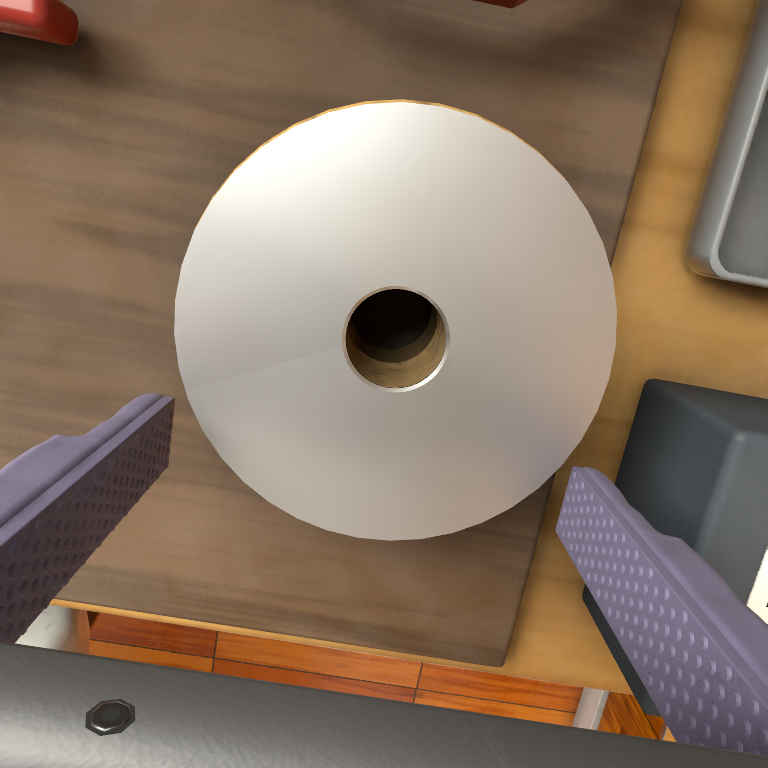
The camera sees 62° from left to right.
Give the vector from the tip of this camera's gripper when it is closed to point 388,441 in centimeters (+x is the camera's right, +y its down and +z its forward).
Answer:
(0.6, -0.9, -0.9)

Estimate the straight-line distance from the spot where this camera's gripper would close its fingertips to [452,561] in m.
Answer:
0.094

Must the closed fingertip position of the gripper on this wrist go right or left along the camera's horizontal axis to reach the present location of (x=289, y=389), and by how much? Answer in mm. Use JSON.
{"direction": "left", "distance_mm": 25}

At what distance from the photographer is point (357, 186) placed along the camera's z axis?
0.179 meters

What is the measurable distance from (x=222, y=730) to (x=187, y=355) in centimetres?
13.9

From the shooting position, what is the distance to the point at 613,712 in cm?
119.2

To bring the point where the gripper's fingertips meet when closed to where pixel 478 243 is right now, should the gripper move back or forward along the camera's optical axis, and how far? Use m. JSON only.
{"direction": "back", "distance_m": 0.024}

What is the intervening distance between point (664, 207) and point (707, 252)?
0.029 m

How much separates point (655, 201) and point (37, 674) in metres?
0.259

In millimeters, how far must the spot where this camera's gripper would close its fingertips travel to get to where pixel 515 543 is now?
102

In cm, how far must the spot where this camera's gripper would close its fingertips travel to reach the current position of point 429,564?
9.2

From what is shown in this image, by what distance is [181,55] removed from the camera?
22.7 cm

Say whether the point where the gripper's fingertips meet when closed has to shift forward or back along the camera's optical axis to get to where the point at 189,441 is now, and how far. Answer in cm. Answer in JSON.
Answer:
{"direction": "forward", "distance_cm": 5.7}

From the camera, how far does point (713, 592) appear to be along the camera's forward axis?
0.452ft

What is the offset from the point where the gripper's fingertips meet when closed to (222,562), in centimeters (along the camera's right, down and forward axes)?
(-6.6, 5.1, 7.1)

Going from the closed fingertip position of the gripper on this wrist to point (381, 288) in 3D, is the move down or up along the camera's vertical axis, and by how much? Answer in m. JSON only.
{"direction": "up", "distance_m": 0.055}

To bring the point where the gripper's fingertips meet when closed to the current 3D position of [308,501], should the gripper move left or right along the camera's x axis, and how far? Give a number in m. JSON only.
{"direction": "left", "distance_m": 0.020}

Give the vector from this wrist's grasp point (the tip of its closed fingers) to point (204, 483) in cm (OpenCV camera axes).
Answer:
(-7.2, 1.5, 6.2)

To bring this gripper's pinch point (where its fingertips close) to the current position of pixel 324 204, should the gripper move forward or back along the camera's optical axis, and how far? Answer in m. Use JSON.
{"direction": "back", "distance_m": 0.027}

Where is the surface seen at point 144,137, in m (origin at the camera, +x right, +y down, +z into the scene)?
(-0.088, -0.091, 0.234)
